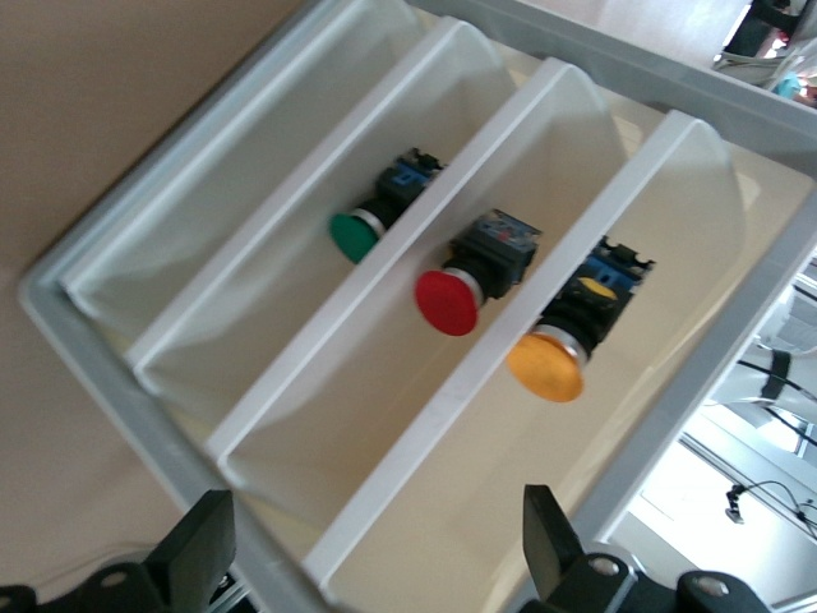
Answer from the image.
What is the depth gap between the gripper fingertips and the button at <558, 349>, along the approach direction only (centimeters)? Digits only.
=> 5.1
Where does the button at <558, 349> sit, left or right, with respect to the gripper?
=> right
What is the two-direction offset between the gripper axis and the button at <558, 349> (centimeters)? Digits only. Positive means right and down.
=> [7.3, -4.2]
